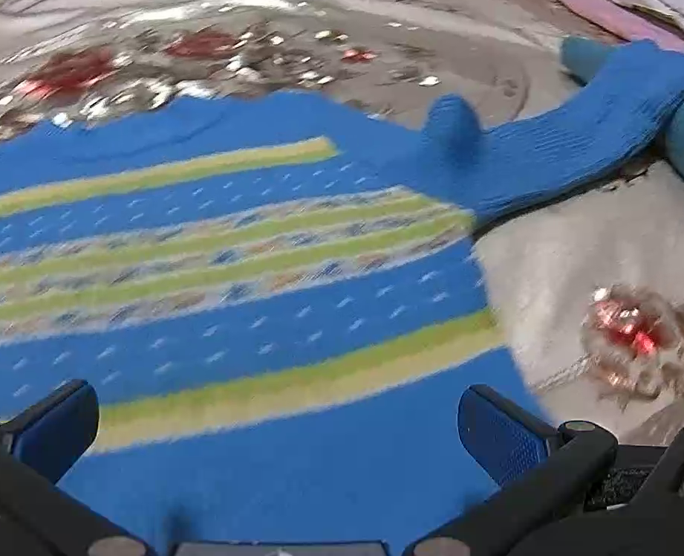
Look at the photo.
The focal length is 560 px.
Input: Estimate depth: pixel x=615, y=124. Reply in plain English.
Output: The camera sees pixel x=615, y=124 at a depth of 37.3 cm.
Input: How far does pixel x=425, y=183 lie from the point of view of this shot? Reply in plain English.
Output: In this image, the depth of pixel x=425, y=183 is roughly 31.9 cm.
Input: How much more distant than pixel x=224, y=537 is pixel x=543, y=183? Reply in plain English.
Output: Along the viewing axis, pixel x=543, y=183 lies beyond pixel x=224, y=537 by 14.5 cm.
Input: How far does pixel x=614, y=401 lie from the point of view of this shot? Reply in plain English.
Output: The image puts pixel x=614, y=401 at a depth of 24.8 cm.
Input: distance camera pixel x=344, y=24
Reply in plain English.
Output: Looking through the camera, pixel x=344, y=24 is about 55.1 cm away.
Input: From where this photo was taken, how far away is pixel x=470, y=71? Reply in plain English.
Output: Pixel x=470, y=71 appears at a camera distance of 48.0 cm.
